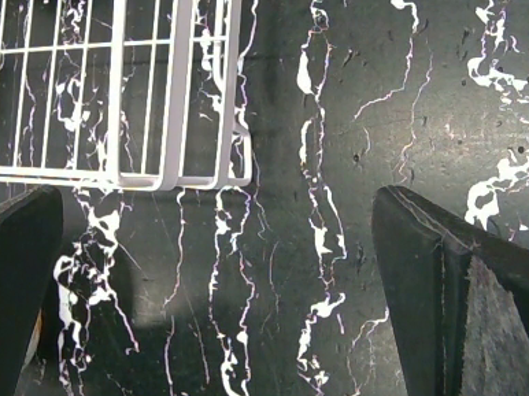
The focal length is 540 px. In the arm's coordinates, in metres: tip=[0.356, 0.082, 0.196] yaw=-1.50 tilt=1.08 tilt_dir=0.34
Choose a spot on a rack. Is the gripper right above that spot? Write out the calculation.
Rack: pixel (82, 70)
Where the gripper would land: (362, 202)
Gap right in the picture ~ -0.204 m
Gap up in the picture ~ 0.098 m
Picture right, in the arm's axes = (cos(yaw), sin(yaw)) = (cos(-1.50), sin(-1.50)) = (0.071, -0.997)
Picture up, in the arm's axes = (-sin(yaw), cos(yaw)) = (0.997, 0.071)
Move = gap right * picture right + gap up * picture up = -0.204 * (0.071, -0.997) + 0.098 * (0.997, 0.071) = (0.083, 0.210) m
New position = tip + move = (0.356, 0.082) + (0.083, 0.210) = (0.439, 0.292) m
Distance to move = sqrt(0.083**2 + 0.210**2) = 0.226 m
Lined up (within 0.02 m)? 0.226 >= 0.02, so no
